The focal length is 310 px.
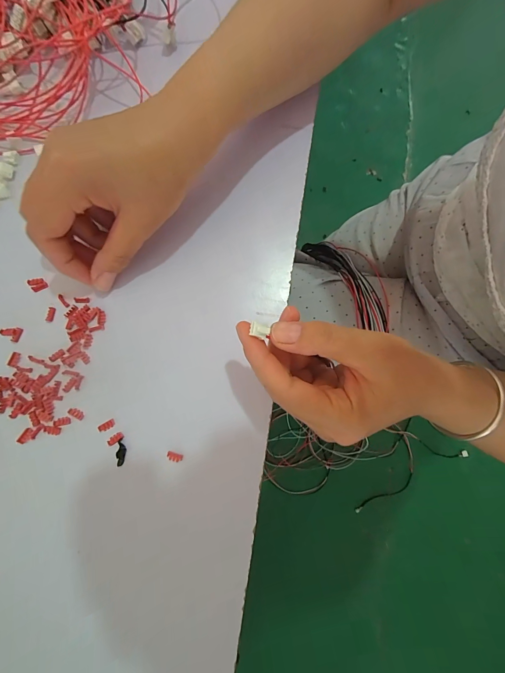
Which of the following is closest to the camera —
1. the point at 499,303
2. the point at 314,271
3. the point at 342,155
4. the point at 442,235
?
the point at 499,303

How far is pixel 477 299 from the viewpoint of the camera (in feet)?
1.103

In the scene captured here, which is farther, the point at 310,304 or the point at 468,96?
the point at 468,96

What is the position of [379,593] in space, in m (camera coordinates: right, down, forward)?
(0.458, 0.930, 1.103)

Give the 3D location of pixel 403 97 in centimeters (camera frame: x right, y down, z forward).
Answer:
(60.6, -95.6, 122.2)

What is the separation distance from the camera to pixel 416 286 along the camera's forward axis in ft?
1.286

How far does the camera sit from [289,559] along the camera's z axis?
3.823 feet

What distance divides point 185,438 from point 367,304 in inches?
11.49

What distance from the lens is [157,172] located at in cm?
19.4

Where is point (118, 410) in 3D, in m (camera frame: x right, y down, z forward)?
(-0.096, 0.053, 0.217)

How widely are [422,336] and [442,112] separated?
1.405 m

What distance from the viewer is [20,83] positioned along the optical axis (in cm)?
27.0

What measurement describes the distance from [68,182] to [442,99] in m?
1.649

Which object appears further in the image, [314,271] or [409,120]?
[409,120]

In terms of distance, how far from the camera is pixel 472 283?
332mm

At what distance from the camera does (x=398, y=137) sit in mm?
1257

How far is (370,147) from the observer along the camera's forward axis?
1.216 m

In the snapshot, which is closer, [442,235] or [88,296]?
[88,296]

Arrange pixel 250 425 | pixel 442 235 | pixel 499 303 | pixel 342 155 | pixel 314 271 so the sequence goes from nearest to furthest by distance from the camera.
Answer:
1. pixel 250 425
2. pixel 499 303
3. pixel 442 235
4. pixel 314 271
5. pixel 342 155

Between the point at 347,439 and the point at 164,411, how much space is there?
125mm

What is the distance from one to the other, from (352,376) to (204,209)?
0.172 metres

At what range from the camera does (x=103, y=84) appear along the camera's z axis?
277 mm

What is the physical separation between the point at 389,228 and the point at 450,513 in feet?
4.469
